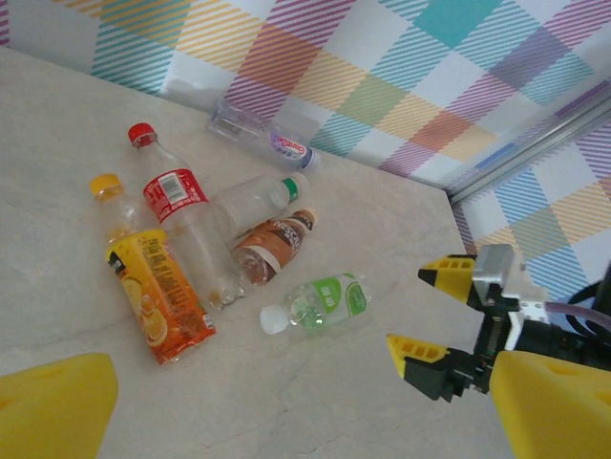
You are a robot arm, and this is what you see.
### Tell me how far into the scene the surface at (18,152) sits, measured from the camera. Use a full sentence.
The surface at (18,152) is at a depth of 39.8 centimeters.

### What's the straight distance from the surface at (81,272) over to the surface at (242,426)? Use a full sentence.
The direct distance between the surface at (81,272) and the surface at (242,426) works out to 23.1 centimeters.

### Quick check: how far is the surface at (222,63) from the blue cap @ (314,161)? Use a full sentence.
The distance separating the surface at (222,63) and the blue cap @ (314,161) is roughly 19.5 centimeters.

### How far from the camera would you say the blue cap @ (314,161) is? Use a full sentence.
The range from the camera to the blue cap @ (314,161) is 59.9 centimeters.

### Need depth of the surface at (334,207) from the camera. Use a full sentence.
The surface at (334,207) appears at a camera distance of 63.4 centimeters.

### Report the depth value at the surface at (222,63). Use a full sentence.
The distance from the camera to the surface at (222,63) is 51.4 centimeters.

### Is the surface at (86,428) at a shallower depth than the surface at (81,272)?
yes

